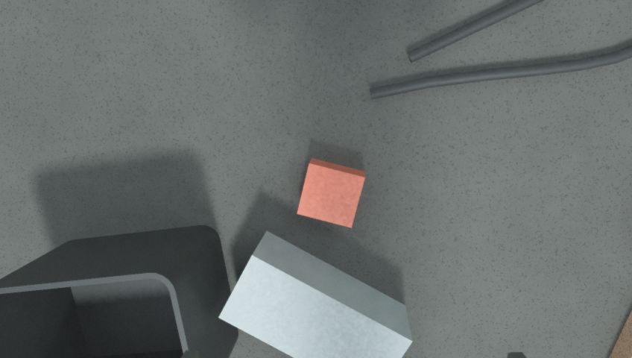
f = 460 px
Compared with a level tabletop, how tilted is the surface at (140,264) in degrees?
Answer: Approx. 90°.
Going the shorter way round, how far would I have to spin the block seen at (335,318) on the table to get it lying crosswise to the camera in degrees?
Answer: Approx. 28°.
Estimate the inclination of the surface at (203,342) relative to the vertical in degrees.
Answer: Approx. 0°.
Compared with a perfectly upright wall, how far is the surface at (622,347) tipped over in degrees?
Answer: Approx. 0°.
